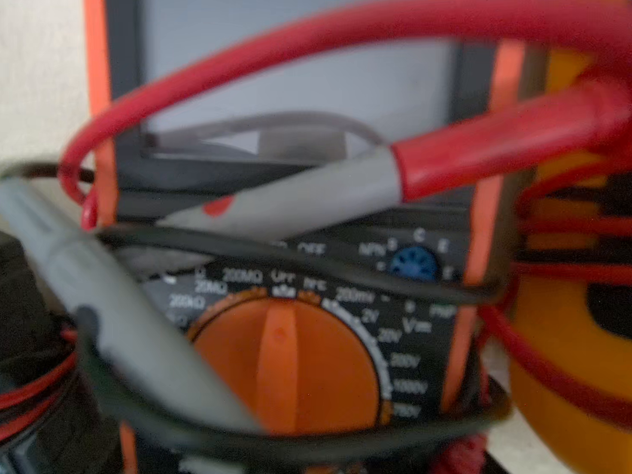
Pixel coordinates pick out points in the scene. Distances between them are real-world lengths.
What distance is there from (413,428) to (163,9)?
8.3cm

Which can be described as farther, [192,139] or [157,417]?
[192,139]

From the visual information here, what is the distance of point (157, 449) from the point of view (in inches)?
2.40

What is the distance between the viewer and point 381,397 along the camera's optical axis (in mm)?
63

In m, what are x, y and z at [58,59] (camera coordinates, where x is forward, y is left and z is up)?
(0.087, 0.088, 0.056)

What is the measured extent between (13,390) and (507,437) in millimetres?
152

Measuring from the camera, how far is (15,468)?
0.067 m

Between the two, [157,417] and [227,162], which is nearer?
[157,417]

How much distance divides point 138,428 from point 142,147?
4.7 cm

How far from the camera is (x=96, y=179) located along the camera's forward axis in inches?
2.15

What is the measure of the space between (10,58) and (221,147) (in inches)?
3.92

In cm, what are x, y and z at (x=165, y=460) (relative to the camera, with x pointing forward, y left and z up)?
(6.1, 3.4, -4.7)

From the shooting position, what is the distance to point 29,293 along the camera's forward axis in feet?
0.242

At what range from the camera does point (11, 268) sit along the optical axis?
0.069 meters

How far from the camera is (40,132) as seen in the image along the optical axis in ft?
0.294

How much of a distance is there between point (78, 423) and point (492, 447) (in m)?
0.140

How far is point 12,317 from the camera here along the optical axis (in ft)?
0.222

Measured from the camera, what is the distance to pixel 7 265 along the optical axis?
6.8 centimetres

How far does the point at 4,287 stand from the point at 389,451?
98mm

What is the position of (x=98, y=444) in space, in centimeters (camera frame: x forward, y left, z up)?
(9.1, 7.6, -6.7)
